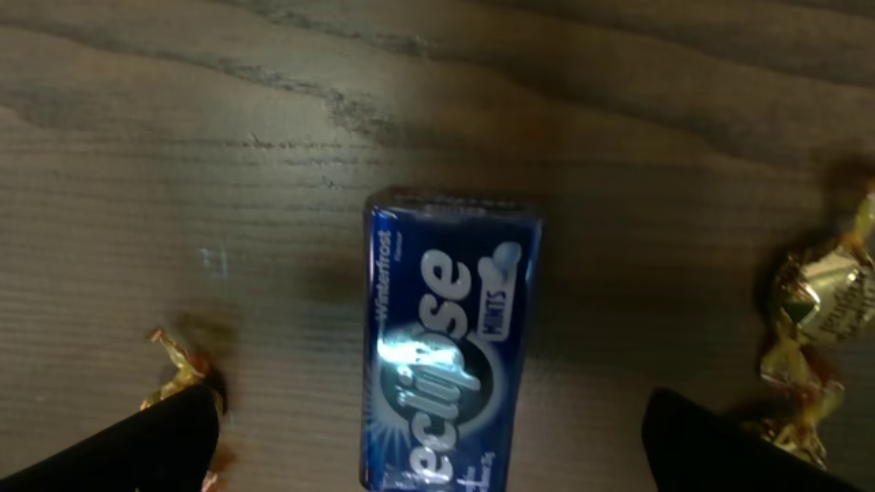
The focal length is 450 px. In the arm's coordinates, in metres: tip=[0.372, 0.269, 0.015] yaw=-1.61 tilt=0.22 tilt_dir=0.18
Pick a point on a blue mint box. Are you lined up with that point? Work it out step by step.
Blue mint box: pixel (445, 362)
Where the gripper would land: (437, 375)
Error right in the picture ≈ 0.002 m
Error up in the picture ≈ 0.003 m
Picture right, in the arm's axes = (cos(yaw), sin(yaw)) = (cos(-1.61), sin(-1.61)) = (-0.039, -0.999)
Picture up, in the arm's axes = (-sin(yaw), cos(yaw)) = (0.999, -0.039)
Move = error right × picture right + error up × picture up = 0.002 × (-0.039, -0.999) + 0.003 × (0.999, -0.039) = (0.003, -0.002) m
Target = tip + move = (0.372, 0.269) + (0.003, -0.002) = (0.375, 0.267) m
Distance to move = √(0.003² + (-0.002)²) = 0.004 m
Lined up (within 0.02 m)? 0.004 < 0.02, so yes
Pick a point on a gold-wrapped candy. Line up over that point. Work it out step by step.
Gold-wrapped candy: pixel (807, 328)
Where the gripper would land: (437, 375)
Error right in the picture ≈ 0.094 m
Error up in the picture ≈ 0.009 m
Picture right, in the arm's axes = (cos(yaw), sin(yaw)) = (cos(-1.61), sin(-1.61)) = (-0.039, -0.999)
Picture up, in the arm's axes = (-sin(yaw), cos(yaw)) = (0.999, -0.039)
Move = error right × picture right + error up × picture up = 0.094 × (-0.039, -0.999) + 0.009 × (0.999, -0.039) = (0.005, -0.094) m
Target = tip + move = (0.372, 0.269) + (0.005, -0.094) = (0.377, 0.175) m
Distance to move = √(0.005² + (-0.094)²) = 0.094 m
Lined up already (within 0.02 m)? 0.094 ≥ 0.02, so no
